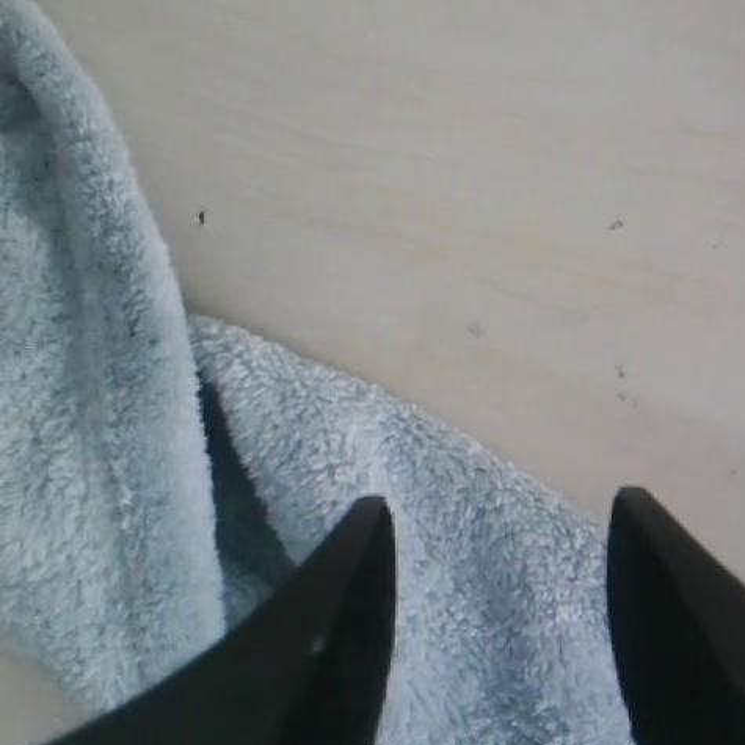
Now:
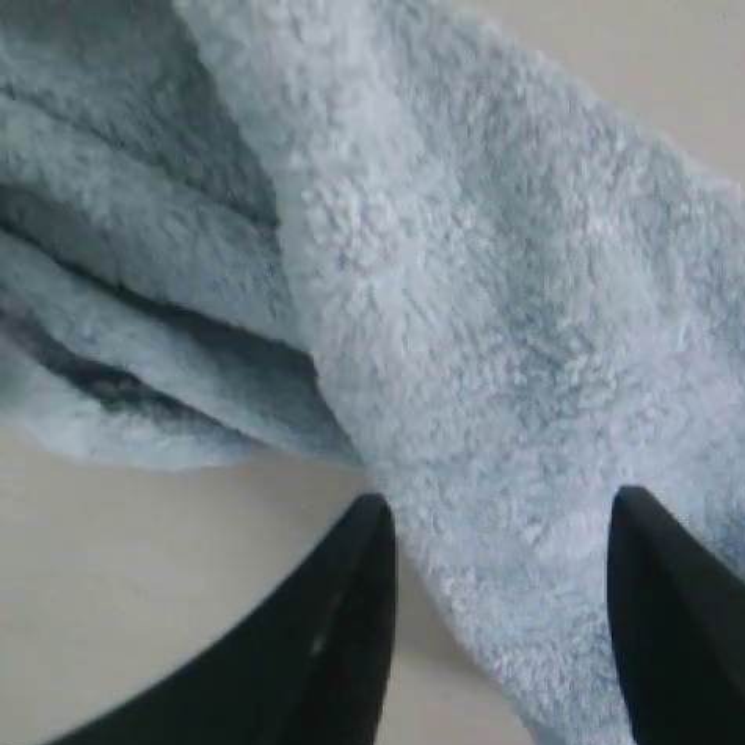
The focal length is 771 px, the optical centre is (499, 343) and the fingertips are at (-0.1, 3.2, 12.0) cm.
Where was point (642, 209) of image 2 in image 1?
[599, 597]
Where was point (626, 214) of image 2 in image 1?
[587, 603]
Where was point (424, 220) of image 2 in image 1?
[425, 616]
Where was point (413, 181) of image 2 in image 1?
[417, 583]
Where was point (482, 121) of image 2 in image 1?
[469, 525]
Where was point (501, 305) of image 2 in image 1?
[488, 689]
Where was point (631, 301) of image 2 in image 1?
[595, 684]
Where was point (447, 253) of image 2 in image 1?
[444, 644]
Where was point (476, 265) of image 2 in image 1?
[466, 653]
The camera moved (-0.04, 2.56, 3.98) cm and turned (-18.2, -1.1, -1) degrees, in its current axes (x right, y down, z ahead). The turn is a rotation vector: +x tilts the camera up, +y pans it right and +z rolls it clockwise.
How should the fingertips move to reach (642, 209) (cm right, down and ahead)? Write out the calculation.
Same point in image 1: (599, 597)
Lens distortion: small
With the camera's turn undone = (599, 597) rotated by (18.2, 1.1, 1) degrees = (607, 345)
Parallax in y = 345 − 209 = 136 px
Pixels from centre = 345 − 343 = 2 px
Depth = (focal length × move down − pixels from centre × move ahead) / parallax = (771 × 2.56 − 2 × 3.98) / 136 = (1973.76 − 7.96) / 136 = 1965.8 / 136 = 14.5 cm
Right of the camera = (x − centre x) × depth / focal length = (642 − 499) × 14.5 / 771 = 2.7 cm
Down from the camera = (y − centre y) × depth / focal length = (209 − 343) × 14.5 / 771 = -2.5 cm
From the fingertips = (right, down, depth) − fingertips = (2.7, -2.5, 14.5) − (-0.1, 3.2, 12.0) = (2.8, -5.7, 2.5) cm
Between the fingers? no
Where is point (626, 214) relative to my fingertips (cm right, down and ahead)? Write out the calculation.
Same point in image 1: (587, 603)
Lens distortion: small
With the camera's turn undone = (587, 603) rotated by (18.2, 1.1, 1) degrees = (595, 351)
Parallax in y = 351 − 214 = 137 px
Pixels from centre = 351 − 343 = 8 px
Depth = (focal length × move down − pixels from centre × move ahead) / parallax = (771 × 2.56 − 8 × 3.98) / 137 = (1973.76 − 31.84) / 137 = 1941.92 / 137 = 14.2 cm
Right of the camera = (x − centre x) × depth / focal length = (626 − 499) × 14.2 / 771 = 2.3 cm
Down from the camera = (y − centre y) × depth / focal length = (214 − 343) × 14.2 / 771 = -2.4 cm
From the fingertips = (right, down, depth) − fingertips = (2.3, -2.4, 14.2) − (-0.1, 3.2, 12.0) = (2.4, -5.6, 2.2) cm
Between the fingers? no
